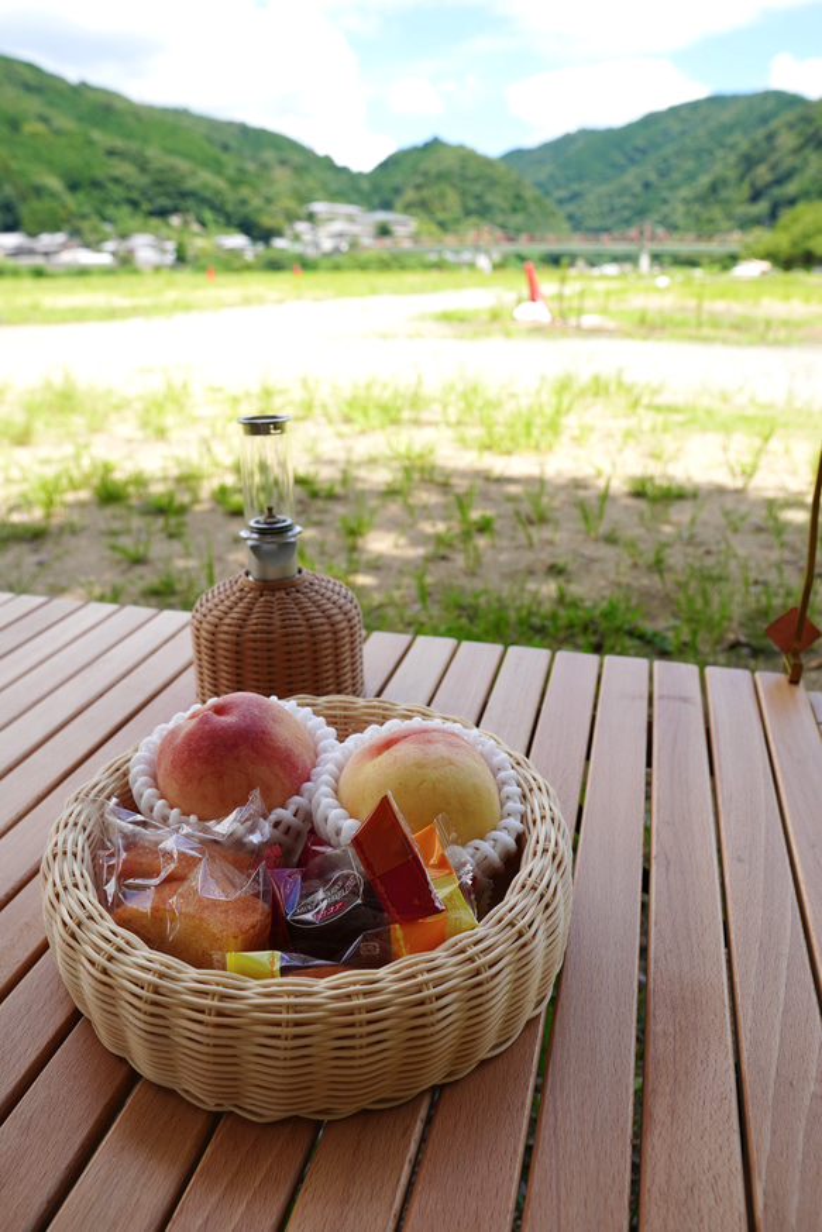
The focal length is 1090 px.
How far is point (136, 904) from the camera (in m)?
0.495
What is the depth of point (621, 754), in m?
0.760
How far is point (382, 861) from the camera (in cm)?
47.9
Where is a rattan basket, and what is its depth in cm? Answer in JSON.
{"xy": [303, 1014], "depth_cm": 43.1}
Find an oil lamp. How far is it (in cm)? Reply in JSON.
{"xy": [274, 595], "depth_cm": 77.6}
